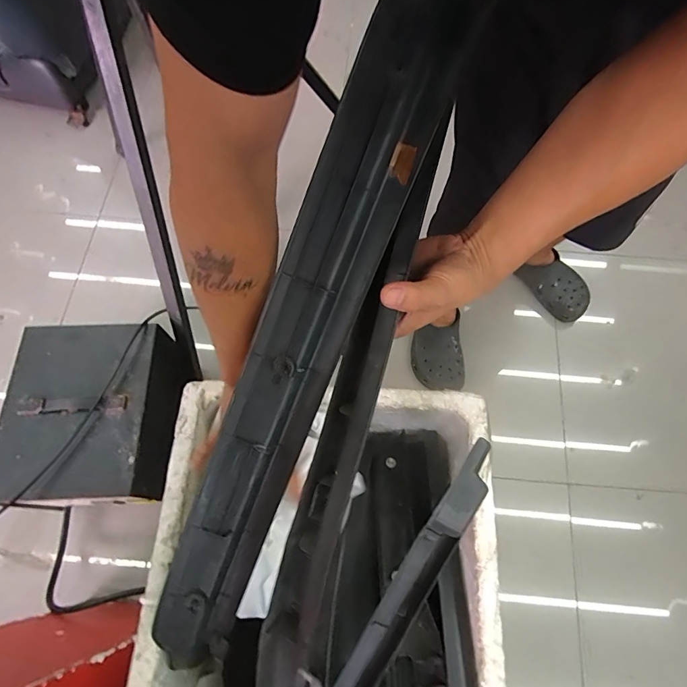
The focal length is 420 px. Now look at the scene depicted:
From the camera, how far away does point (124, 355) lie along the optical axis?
2.528 feet

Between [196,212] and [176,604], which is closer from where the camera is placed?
[196,212]

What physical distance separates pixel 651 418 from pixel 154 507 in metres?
1.343

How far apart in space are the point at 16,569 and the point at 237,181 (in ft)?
3.194

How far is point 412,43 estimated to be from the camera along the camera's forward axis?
1.110 feet

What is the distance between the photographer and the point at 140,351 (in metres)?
0.780

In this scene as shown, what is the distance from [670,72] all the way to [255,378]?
1.275 feet

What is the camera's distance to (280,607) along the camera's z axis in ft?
1.164

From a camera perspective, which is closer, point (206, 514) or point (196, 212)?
point (196, 212)

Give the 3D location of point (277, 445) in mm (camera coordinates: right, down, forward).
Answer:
(-64, 102, 408)

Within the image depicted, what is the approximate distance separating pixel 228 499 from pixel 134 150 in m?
0.532

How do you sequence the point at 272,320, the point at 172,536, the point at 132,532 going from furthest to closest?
1. the point at 132,532
2. the point at 172,536
3. the point at 272,320

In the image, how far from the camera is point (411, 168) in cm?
36.0

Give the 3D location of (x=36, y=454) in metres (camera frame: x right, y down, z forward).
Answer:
(-0.495, 0.183, 0.700)

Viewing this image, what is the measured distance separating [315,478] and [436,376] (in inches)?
23.49

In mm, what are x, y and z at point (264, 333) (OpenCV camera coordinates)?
(-70, -8, 383)

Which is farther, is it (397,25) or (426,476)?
(426,476)

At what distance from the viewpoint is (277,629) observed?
1.158ft

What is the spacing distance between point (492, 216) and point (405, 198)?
7.8 cm

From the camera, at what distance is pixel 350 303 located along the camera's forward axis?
375 millimetres

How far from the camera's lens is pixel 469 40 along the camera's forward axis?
0.342 m

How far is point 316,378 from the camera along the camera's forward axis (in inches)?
15.31

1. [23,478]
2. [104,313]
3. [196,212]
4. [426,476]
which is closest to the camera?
[196,212]
